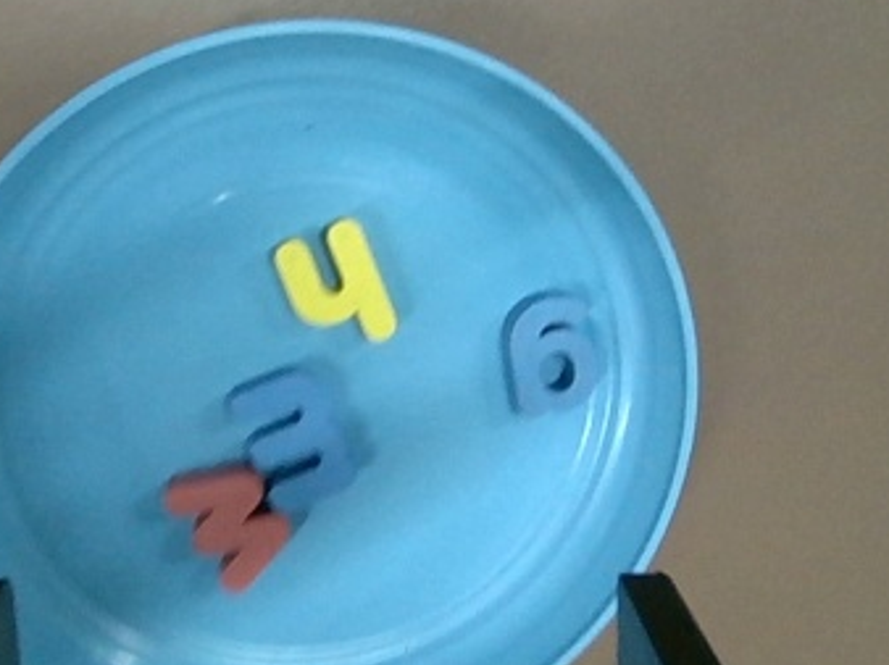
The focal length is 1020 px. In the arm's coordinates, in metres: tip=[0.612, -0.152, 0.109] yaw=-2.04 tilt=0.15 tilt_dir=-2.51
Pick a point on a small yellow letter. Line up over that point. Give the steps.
Small yellow letter: at (361, 295)
Going straight down, the gripper lands at: (288, 373)
Error right in the picture ≈ 0.020 m
Error up in the picture ≈ 0.020 m
Picture right, in the arm's axes = (cos(yaw), sin(yaw)) = (cos(-2.04), sin(-2.04)) = (-0.452, -0.892)
Picture up, in the arm's axes = (-sin(yaw), cos(yaw)) = (0.892, -0.452)
Move = error right × picture right + error up × picture up = 0.020 × (-0.452, -0.892) + 0.020 × (0.892, -0.452) = (0.009, -0.027) m
New position = tip + move = (0.612, -0.152) + (0.009, -0.027) = (0.621, -0.179) m
Distance to move = √(0.009² + (-0.027)²) = 0.028 m
Lined up before moving (within 0.02 m)? 0.028 ≥ 0.02, so no
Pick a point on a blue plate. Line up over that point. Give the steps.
Blue plate: at (103, 300)
Going straight down, the gripper lands at: (288, 373)
Error right in the picture ≈ -0.047 m
Error up in the picture ≈ 0.021 m
Picture right, in the arm's axes = (cos(yaw), sin(yaw)) = (cos(-2.04), sin(-2.04)) = (-0.452, -0.892)
Picture up, in the arm's axes = (-sin(yaw), cos(yaw)) = (0.892, -0.452)
Move = error right × picture right + error up × picture up = -0.047 × (-0.452, -0.892) + 0.021 × (0.892, -0.452) = (0.040, 0.032) m
New position = tip + move = (0.612, -0.152) + (0.040, 0.032) = (0.652, -0.120) m
Distance to move = √(0.040² + 0.032²) = 0.051 m
Lined up before moving (within 0.02 m)? 0.051 ≥ 0.02, so no
